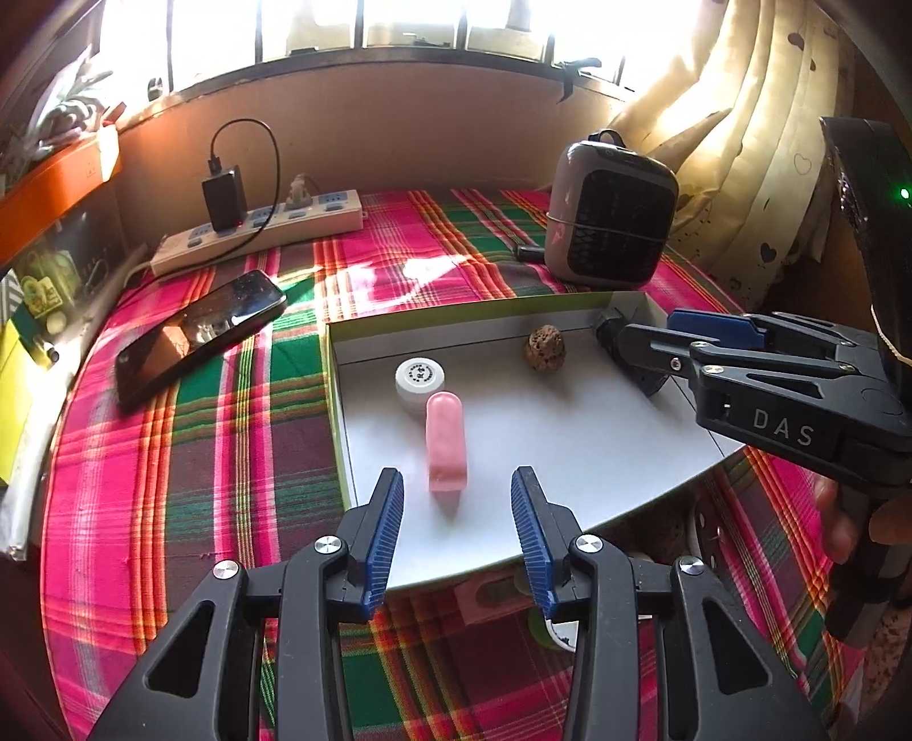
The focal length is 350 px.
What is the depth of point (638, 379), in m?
0.223
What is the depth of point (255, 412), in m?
0.187
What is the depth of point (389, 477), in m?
0.112
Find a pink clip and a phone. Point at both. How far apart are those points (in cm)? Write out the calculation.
Pink clip: pixel (444, 431), depth ≈ 16.3 cm
Phone: pixel (210, 325), depth ≈ 21.7 cm
Gap across the image ≈ 19.4 cm
Depth gap = 21.7 − 16.3 = 5.4 cm
Distance = √(gap across the image² + depth gap²) = √(19.4² + 5.4²) = 20.1 cm
